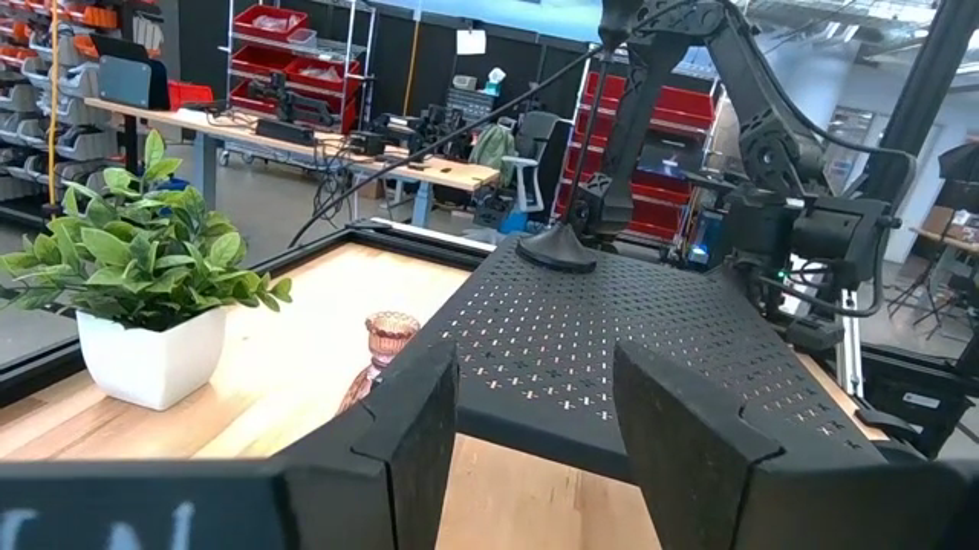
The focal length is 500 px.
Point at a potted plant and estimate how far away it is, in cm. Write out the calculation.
Position in the image: (138, 257)
Edge pixels: (79, 337), (208, 211)
Size in the image = sqrt((208 - 79)^2 + (337 - 211)^2) = 180 px
True size: about 11.5 cm
Depth = focal length * true size / size in the image = 500 * 11.5 / 180 = 31.9 cm
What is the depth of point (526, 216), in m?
3.49
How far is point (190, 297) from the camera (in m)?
0.33
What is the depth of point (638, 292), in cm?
38.0
